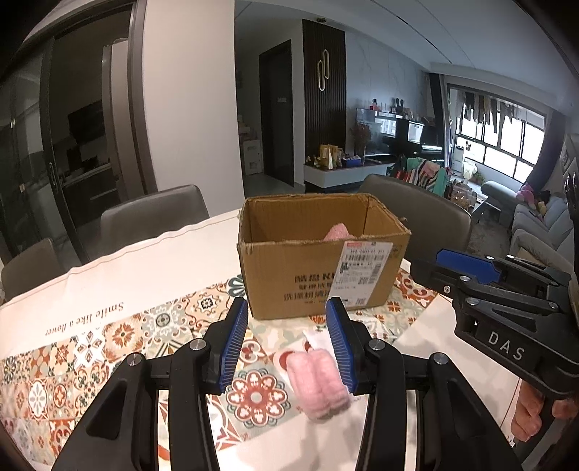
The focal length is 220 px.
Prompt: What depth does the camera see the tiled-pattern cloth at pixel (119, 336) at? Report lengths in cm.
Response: About 29.6 cm.

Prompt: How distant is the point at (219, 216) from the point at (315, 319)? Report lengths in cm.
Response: About 45.9 cm.

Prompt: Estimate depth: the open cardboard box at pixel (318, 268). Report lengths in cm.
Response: About 28.8 cm.

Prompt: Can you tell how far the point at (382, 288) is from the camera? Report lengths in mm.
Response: About 330 mm.

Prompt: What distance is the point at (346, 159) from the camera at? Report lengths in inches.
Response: About 98.3 in.

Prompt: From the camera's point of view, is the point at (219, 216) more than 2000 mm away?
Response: No.

